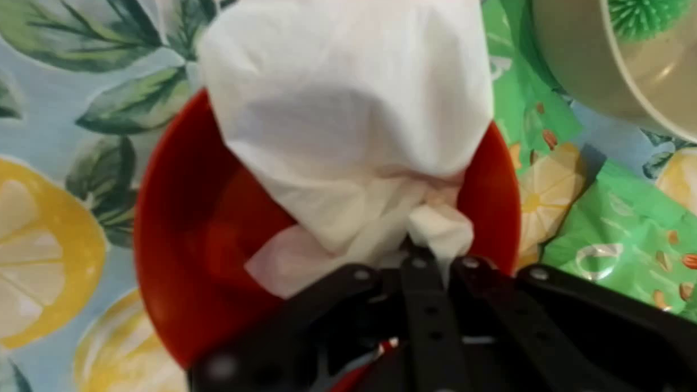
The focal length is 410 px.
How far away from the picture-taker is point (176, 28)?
0.558ft

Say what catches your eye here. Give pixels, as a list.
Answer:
- white tissue (347, 124)

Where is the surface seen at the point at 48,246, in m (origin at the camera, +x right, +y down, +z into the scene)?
(-0.122, 0.020, 0.168)

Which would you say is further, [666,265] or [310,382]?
[666,265]

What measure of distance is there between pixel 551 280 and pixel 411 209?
53mm

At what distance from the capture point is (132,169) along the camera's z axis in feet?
0.564

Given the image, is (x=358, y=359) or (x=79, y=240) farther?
(x=79, y=240)

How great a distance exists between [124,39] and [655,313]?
19.9 centimetres

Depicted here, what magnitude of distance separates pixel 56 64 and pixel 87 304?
9.9 cm

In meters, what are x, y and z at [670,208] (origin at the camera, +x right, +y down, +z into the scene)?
(0.179, 0.007, 0.231)

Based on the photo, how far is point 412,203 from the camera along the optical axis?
153 mm

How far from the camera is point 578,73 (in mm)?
178

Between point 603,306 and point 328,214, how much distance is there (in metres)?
0.088

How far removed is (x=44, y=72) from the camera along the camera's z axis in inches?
6.31

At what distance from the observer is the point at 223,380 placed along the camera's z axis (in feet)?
0.268

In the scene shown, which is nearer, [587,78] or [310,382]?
[310,382]

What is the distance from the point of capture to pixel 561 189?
0.230m

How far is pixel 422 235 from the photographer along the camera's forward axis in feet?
0.470
